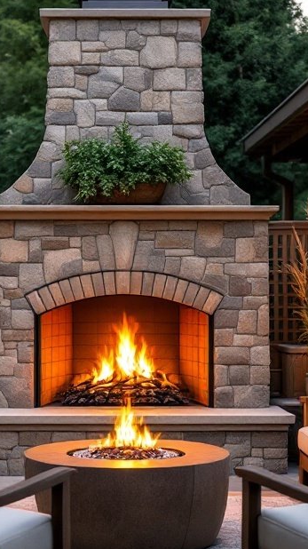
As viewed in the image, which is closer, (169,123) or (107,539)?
(107,539)

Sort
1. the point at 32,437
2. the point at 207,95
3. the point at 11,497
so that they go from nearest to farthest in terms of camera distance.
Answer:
the point at 11,497
the point at 32,437
the point at 207,95

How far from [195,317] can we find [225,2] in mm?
8769

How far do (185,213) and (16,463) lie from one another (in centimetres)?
227

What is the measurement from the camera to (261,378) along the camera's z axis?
716 centimetres

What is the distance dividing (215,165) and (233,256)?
790 mm

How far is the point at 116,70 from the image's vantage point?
24.1 ft

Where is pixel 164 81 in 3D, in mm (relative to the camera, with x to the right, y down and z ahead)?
(85, -1548, 7375)

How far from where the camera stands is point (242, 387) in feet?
23.5

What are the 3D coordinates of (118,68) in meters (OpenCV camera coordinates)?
(-0.28, -1.65, 7.35)

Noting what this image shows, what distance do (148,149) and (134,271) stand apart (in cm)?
94

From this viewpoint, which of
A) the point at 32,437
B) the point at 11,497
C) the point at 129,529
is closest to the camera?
the point at 11,497

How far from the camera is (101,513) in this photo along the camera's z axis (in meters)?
4.48

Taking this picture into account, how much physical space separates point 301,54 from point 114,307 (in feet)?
28.8

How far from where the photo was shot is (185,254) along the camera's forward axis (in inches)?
280

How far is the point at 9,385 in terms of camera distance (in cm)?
704

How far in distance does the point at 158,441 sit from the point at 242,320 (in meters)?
2.03

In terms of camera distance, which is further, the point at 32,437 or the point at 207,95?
the point at 207,95

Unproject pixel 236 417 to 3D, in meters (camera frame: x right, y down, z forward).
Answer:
(0.61, 1.06, 6.86)

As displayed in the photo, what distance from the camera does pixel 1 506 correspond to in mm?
3388

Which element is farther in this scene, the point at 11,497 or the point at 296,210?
the point at 296,210

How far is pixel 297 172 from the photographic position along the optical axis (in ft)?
49.8

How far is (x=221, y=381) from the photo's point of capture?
7143 mm
